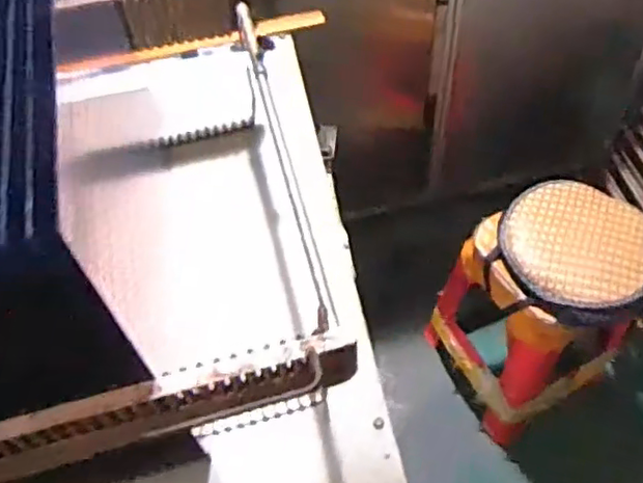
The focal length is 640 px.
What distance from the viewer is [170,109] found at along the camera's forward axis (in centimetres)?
92.7

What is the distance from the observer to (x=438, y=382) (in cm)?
144.5

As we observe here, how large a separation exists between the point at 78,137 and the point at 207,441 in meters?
0.481

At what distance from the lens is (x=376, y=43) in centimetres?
116.5

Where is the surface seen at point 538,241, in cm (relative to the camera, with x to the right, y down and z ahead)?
(38.3, 0.0, 110.7)

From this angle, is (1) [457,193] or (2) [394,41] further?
(1) [457,193]

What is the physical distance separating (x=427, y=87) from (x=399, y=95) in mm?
84

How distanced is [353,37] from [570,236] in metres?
0.527

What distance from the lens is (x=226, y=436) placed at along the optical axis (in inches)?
26.97

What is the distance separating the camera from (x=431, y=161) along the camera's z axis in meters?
1.423

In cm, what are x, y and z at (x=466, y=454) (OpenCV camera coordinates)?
(31.3, 45.9, 136.7)

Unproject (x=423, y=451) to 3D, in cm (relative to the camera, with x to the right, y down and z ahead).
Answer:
(22.7, 46.4, 140.9)

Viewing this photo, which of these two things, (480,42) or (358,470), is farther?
(480,42)

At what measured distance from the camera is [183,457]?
734 millimetres

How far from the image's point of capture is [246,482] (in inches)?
25.69

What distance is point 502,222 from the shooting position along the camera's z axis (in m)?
1.145

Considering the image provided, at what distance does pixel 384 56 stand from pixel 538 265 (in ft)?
1.548

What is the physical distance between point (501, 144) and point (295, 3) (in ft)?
2.098

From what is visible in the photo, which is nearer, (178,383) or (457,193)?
(178,383)

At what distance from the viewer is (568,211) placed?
115.2cm

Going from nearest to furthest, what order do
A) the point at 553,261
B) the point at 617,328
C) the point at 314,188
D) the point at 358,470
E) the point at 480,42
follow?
the point at 358,470 → the point at 314,188 → the point at 553,261 → the point at 617,328 → the point at 480,42

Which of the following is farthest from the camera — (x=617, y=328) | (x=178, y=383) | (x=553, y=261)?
(x=617, y=328)

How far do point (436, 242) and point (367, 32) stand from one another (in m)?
0.557
